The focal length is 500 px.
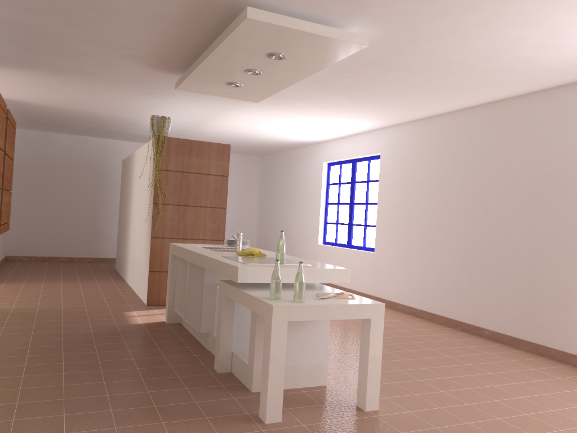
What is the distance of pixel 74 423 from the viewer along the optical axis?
8.45 ft

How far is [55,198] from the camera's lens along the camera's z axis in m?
9.70

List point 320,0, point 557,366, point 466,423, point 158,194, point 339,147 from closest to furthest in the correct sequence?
1. point 466,423
2. point 320,0
3. point 557,366
4. point 158,194
5. point 339,147

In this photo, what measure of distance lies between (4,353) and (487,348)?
4.16 meters

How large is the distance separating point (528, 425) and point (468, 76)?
2.95m

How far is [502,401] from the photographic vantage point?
10.9 feet

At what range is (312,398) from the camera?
10.3 ft

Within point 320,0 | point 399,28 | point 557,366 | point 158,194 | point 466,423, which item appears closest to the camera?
point 466,423

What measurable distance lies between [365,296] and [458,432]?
4521 millimetres

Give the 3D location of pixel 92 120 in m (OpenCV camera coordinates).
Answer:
(-3.17, -1.54, 8.06)

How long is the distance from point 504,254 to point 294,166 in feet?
17.5

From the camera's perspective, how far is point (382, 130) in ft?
23.5

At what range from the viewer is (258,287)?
132 inches

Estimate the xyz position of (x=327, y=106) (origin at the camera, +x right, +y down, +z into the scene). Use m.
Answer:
(0.47, -1.32, 6.03)

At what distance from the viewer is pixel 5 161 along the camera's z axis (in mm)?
4760

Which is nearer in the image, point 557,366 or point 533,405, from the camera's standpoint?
point 533,405

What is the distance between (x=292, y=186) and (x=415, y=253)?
3976 mm

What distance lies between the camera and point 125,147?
10221mm

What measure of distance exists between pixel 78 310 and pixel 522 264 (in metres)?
4.60

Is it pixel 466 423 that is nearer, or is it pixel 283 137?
pixel 466 423

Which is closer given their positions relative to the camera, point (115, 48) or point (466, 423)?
point (466, 423)

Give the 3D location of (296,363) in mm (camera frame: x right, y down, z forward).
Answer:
(50, 977, 3314)

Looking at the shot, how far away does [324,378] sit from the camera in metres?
3.40
